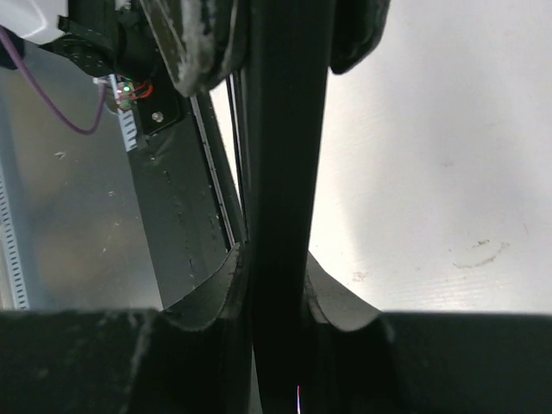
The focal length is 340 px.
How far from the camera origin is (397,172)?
0.329m

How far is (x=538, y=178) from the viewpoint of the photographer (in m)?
0.280

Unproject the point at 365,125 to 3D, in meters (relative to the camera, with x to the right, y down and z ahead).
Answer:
(0.090, -0.086, 0.342)

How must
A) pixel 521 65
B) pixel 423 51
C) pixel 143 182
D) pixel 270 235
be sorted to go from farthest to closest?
pixel 143 182 → pixel 423 51 → pixel 521 65 → pixel 270 235

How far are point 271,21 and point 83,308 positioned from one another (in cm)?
61.2

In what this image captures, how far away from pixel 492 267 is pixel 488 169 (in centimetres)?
8.7

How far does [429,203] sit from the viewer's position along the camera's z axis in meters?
0.317

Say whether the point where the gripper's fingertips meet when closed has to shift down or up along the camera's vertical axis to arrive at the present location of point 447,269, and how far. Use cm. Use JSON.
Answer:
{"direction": "down", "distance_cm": 3.8}

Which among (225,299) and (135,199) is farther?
(135,199)

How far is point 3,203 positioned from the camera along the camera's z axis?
0.643 metres

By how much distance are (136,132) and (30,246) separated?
33.0cm

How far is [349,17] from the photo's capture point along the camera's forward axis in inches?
2.43

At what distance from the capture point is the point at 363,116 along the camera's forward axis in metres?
0.342

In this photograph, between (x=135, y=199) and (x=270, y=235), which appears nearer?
(x=270, y=235)

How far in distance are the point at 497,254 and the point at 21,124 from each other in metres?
0.767

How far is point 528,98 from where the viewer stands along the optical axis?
0.925 ft

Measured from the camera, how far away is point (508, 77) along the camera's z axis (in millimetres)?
288

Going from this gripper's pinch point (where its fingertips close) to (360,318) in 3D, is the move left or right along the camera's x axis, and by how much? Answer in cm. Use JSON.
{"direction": "right", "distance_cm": 1.8}

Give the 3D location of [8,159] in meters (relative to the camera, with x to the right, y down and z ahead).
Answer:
(-0.515, -0.095, 0.635)

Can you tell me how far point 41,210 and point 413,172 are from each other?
611 millimetres

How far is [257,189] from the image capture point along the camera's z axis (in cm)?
6.7

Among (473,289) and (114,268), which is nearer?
(473,289)

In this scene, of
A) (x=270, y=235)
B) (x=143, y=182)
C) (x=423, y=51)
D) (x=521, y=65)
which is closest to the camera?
(x=270, y=235)

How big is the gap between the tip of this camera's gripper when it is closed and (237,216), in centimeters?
26.8

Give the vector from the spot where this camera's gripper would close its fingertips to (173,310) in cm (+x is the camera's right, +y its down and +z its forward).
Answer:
(-2.2, 0.5, -7.5)

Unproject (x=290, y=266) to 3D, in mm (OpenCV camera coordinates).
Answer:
(3, 13, 76)
